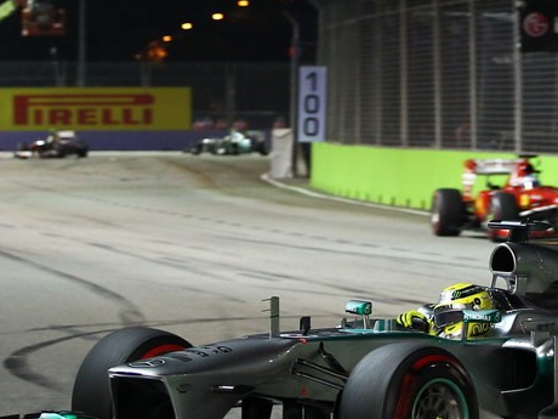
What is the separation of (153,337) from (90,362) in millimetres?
315

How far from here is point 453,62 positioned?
35706 mm

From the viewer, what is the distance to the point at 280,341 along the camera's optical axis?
796 cm

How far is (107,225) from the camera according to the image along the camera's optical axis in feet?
104

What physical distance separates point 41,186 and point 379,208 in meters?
15.3

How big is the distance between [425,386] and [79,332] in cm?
755

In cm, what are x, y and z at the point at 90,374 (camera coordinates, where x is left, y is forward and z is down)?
(86, 855, 76)

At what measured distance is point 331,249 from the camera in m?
24.6

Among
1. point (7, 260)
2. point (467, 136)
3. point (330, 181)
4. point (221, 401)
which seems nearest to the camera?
point (221, 401)

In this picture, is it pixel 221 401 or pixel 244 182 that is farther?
pixel 244 182

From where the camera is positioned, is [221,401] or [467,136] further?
[467,136]

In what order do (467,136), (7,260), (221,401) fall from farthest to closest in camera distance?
(467,136) > (7,260) > (221,401)

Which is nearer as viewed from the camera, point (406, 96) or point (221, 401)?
point (221, 401)

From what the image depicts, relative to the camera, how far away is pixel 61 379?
479 inches

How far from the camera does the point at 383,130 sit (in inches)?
1610

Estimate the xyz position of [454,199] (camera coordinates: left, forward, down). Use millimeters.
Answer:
(-2586, 26880, -139)

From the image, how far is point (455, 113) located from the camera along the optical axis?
35.6m

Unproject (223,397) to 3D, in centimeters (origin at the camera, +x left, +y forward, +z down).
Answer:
(23, 764, 77)

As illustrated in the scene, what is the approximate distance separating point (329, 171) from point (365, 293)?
91.9 ft

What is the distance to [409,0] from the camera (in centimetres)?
3858

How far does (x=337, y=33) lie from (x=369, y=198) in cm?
629

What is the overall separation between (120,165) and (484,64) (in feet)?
103

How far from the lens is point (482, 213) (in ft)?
86.6
